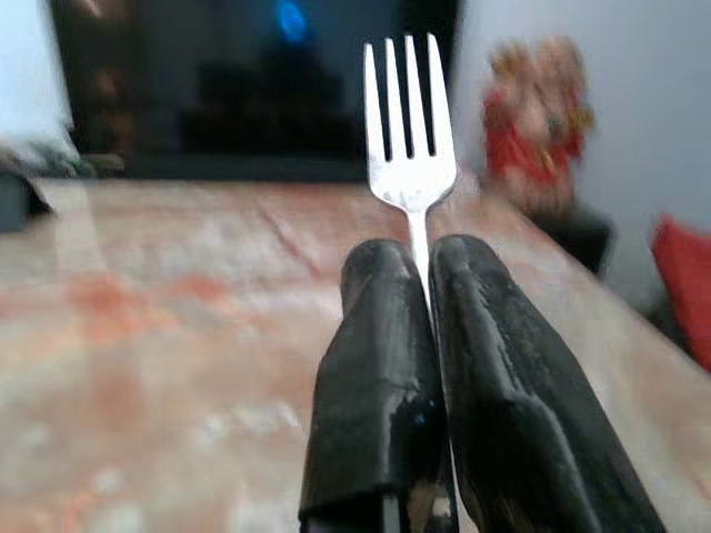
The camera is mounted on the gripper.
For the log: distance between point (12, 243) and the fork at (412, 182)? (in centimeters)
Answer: 56.9 centimeters
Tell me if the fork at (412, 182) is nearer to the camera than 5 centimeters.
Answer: no
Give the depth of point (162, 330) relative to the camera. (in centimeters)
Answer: 36.2 centimeters
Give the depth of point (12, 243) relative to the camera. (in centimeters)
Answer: 51.2 centimeters
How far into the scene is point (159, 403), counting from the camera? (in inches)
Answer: 11.3 inches
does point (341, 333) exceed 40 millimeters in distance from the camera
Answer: yes
